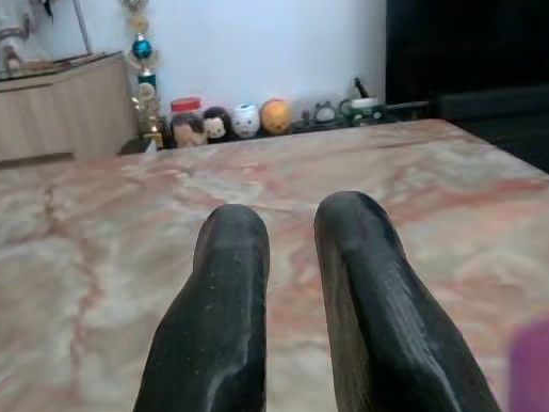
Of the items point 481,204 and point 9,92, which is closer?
point 481,204

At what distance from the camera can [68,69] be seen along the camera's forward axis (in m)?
0.922

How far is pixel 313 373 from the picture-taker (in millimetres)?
293

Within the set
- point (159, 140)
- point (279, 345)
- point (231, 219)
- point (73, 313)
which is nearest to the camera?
point (231, 219)

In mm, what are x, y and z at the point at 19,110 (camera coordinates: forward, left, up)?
(865, 526, 197)

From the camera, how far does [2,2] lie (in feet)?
3.470

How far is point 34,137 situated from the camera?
2.924 ft

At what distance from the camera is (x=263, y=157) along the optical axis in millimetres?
730

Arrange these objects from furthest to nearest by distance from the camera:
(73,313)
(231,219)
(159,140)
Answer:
(159,140)
(73,313)
(231,219)

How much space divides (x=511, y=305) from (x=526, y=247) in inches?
3.77

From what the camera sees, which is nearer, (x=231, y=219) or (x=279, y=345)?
(x=231, y=219)

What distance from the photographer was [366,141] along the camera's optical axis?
75.6cm

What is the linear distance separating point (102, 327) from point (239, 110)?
1.095m

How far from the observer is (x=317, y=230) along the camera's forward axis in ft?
0.349

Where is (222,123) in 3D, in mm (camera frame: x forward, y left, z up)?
(1367, 167, 264)

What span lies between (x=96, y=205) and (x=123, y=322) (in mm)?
299

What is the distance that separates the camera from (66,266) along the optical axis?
0.460 m

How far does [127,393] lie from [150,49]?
123.4 cm

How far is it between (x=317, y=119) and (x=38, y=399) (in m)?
1.253

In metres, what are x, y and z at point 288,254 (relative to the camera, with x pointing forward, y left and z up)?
(0.437, -0.014, -0.049)

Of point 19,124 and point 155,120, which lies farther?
point 155,120

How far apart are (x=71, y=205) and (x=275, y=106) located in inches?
34.53

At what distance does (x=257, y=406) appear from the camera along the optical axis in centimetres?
6.1
